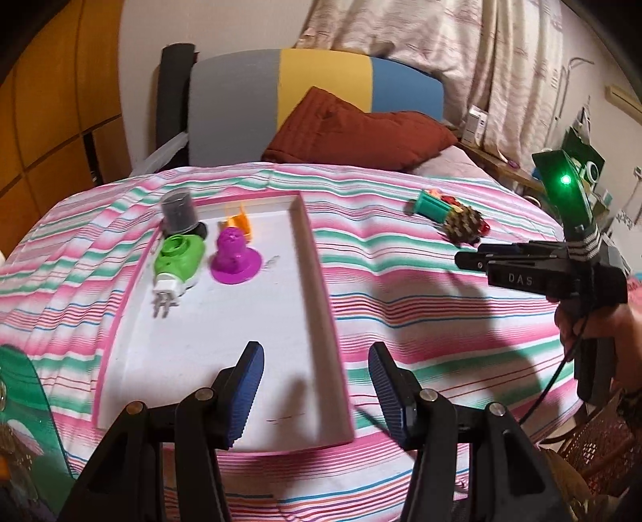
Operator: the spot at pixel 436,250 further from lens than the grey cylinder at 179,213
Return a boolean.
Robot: True
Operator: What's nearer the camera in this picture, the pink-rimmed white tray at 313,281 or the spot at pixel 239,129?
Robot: The pink-rimmed white tray at 313,281 is the nearer one.
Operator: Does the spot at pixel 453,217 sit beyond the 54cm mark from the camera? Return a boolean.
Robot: False
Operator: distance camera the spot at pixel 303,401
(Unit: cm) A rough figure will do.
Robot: Around 16cm.
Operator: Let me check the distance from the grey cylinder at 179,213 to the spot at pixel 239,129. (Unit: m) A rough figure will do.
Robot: I'd say 0.80m.
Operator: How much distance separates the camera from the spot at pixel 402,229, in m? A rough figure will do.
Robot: The camera is 0.33m from the spot at pixel 402,229.
